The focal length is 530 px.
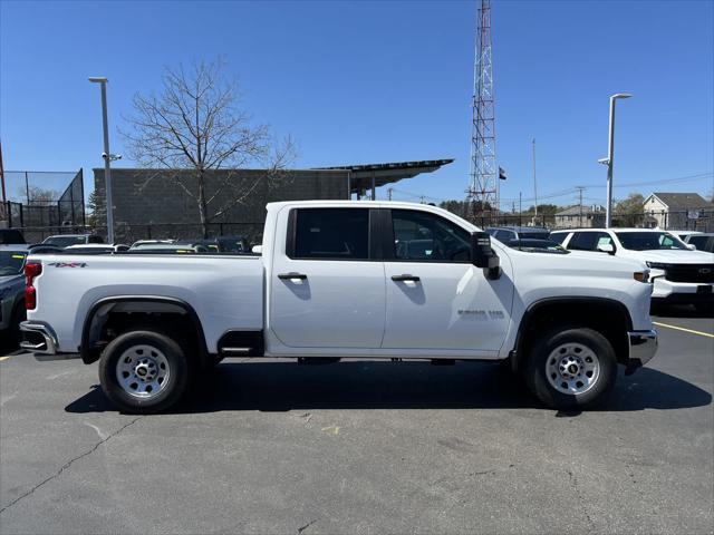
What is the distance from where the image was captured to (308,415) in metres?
5.16

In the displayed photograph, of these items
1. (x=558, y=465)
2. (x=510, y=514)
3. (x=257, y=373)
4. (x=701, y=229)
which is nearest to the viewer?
(x=510, y=514)

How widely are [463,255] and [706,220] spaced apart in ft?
89.0

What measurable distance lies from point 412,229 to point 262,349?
1.87 meters

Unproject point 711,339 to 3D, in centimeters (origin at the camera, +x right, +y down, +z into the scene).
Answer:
(595, 121, 889)

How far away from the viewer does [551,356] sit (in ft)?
16.9

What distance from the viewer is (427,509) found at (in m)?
3.42

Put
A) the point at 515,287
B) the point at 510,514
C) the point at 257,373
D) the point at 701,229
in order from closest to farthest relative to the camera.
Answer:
1. the point at 510,514
2. the point at 515,287
3. the point at 257,373
4. the point at 701,229

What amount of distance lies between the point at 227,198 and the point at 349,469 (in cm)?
2488

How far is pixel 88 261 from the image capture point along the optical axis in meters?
5.00

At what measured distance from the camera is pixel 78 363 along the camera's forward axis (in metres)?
7.49

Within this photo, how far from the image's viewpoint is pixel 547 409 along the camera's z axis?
17.4ft

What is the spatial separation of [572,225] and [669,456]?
63808 mm

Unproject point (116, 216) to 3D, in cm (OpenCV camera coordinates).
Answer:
(-1210, -255, 2661)

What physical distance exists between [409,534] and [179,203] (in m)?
26.3

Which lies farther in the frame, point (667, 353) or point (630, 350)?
point (667, 353)

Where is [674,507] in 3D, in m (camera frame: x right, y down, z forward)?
(2.08, 1.57, 3.46)

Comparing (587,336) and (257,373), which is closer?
(587,336)

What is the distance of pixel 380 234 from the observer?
5137 mm

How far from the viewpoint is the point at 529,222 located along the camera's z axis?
203ft

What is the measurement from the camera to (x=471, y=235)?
497cm

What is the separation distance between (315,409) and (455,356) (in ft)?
4.94
